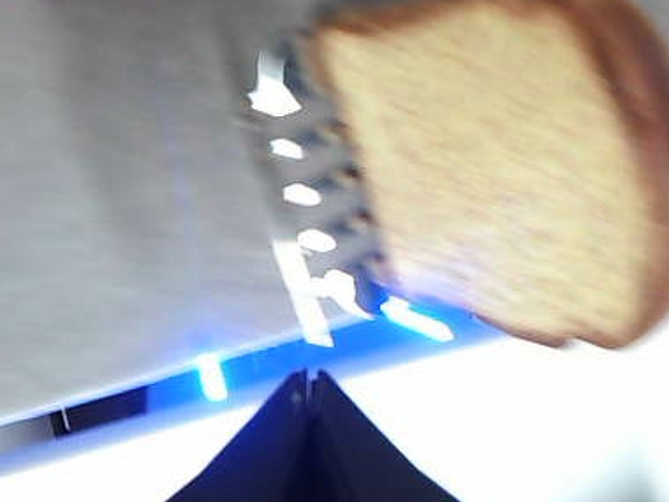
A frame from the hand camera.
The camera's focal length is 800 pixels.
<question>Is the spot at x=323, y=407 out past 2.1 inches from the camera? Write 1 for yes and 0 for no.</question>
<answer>1</answer>
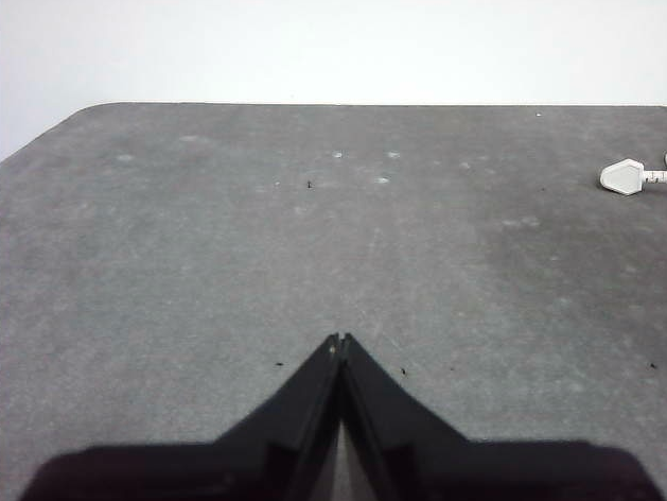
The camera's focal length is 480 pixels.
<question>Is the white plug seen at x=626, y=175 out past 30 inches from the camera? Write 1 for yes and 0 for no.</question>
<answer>0</answer>
